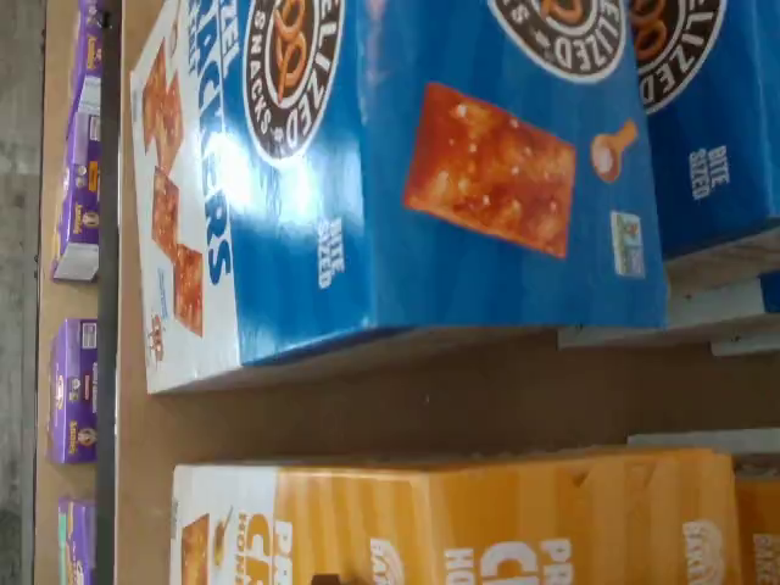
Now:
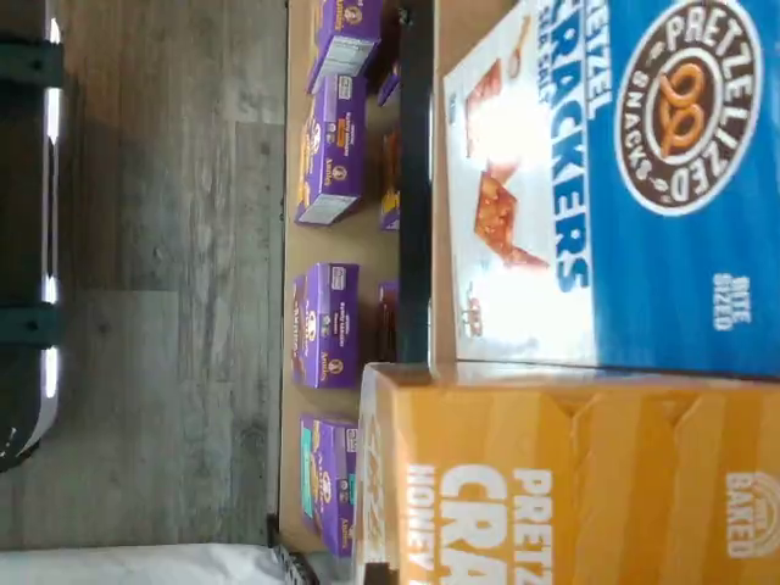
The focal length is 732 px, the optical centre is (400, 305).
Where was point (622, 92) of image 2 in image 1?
[246, 38]
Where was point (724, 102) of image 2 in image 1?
[320, 21]
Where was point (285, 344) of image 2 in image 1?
[39, 418]
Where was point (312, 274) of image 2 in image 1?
[61, 333]
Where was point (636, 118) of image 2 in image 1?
[258, 65]
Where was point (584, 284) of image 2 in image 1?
[228, 269]
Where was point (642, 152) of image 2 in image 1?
[264, 102]
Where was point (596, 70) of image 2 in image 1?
[227, 20]
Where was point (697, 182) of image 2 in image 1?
[304, 121]
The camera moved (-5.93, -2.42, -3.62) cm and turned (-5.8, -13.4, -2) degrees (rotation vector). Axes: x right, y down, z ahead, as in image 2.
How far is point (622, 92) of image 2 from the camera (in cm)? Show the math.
Match in image 1: (246, 38)
Lens distortion: small
With the camera's turn undone = (246, 38) rotated by (5.8, 13.4, 2) degrees = (428, -46)
Shift in x = 428 − 622 = -194 px
Pixels from centre = 428 − 400 = 28 px
Depth = (focal length × move right − pixels from centre × move ahead) / shift = (732 × (-5.93) − 28 × (-3.62)) / (-194) = (-4340.76 − (-101.36)) / (-194) = -4239.4 / (-194) = 21.9 cm
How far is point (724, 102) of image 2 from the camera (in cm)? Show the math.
Match in image 1: (320, 21)
Lens distortion: small
With the camera's turn undone = (320, 21) rotated by (5.8, 13.4, 2) degrees = (504, -69)
Shift in x = 504 − 724 = -220 px
Pixels from centre = 504 − 400 = 104 px
Depth = (focal length × move right − pixels from centre × move ahead) / shift = (732 × (-5.93) − 104 × (-3.62)) / (-220) = (-4340.76 − (-376.48)) / (-220) = -3964.28 / (-220) = 18.0 cm
